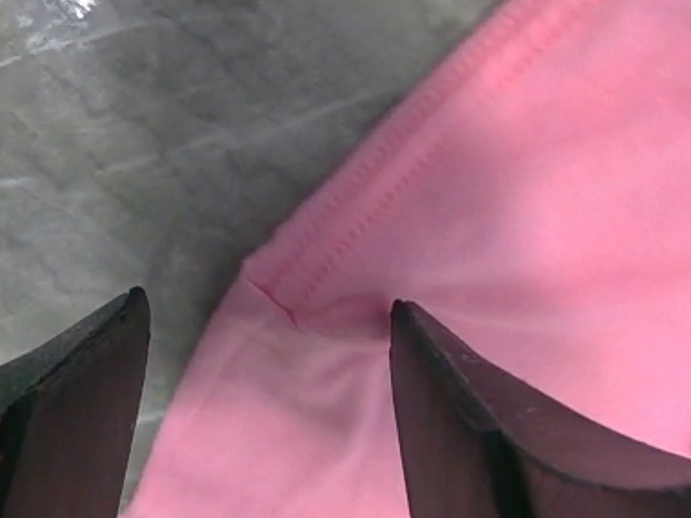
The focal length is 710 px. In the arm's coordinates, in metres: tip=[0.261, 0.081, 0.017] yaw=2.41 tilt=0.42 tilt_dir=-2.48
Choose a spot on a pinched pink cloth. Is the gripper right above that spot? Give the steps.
Pinched pink cloth: pixel (628, 191)
Going straight down, the gripper lands at: (266, 294)
Offset right in the image: about 0.074 m
Offset up in the image: about 0.025 m
Image right, in the arm's axes = (cos(yaw), sin(yaw)) = (cos(2.41), sin(2.41)) = (-0.744, 0.668)
Image up, in the arm's axes = (-sin(yaw), cos(yaw)) = (-0.668, -0.744)
Move = offset right * image right + offset up * image up = 0.074 * (-0.744, 0.668) + 0.025 * (-0.668, -0.744) = (-0.072, 0.031) m
New position = tip + move = (0.261, 0.081) + (-0.072, 0.031) = (0.189, 0.112) m
Length of the move = sqrt((-0.072)^2 + 0.031^2) = 0.078 m
Lined up (within 0.02 m)? 0.078 >= 0.02, so no
